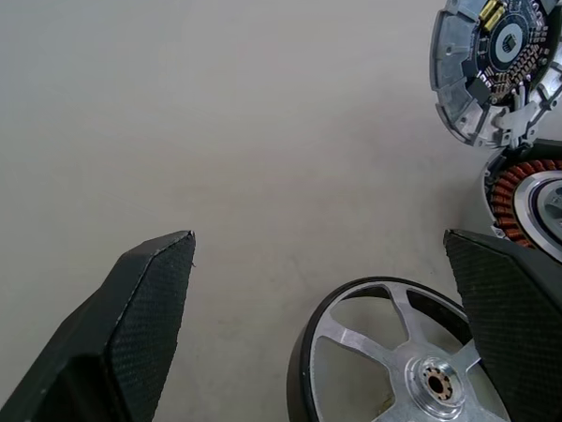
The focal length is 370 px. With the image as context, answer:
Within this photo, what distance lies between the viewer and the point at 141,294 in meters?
0.067

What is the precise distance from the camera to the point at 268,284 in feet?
0.460

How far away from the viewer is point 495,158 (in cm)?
15.4

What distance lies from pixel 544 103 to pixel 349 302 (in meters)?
0.119

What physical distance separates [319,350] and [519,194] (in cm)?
10.1

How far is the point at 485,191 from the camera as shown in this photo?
148 millimetres

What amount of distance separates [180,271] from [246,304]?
0.049m

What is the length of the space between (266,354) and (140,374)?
6.2cm

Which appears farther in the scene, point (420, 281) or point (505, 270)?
point (420, 281)

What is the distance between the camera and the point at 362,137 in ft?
0.629

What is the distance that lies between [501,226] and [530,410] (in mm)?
86

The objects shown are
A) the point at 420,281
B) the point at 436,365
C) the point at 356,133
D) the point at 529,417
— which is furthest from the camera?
the point at 356,133

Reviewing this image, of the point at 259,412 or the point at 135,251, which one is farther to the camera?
the point at 259,412

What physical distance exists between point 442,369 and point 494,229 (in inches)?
2.32

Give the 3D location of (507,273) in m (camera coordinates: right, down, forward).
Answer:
(0.046, 0.013, 0.075)

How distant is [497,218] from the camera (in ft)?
0.467

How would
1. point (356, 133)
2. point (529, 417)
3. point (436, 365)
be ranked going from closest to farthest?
1. point (529, 417)
2. point (436, 365)
3. point (356, 133)

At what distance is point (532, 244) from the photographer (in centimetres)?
13.3

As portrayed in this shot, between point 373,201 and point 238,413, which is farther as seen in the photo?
point 373,201

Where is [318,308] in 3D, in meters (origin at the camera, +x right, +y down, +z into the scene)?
(0.011, 0.029, 0.108)

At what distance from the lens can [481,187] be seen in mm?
143

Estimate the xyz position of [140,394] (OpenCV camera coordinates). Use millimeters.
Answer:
(-25, 33, 66)

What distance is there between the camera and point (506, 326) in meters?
0.075
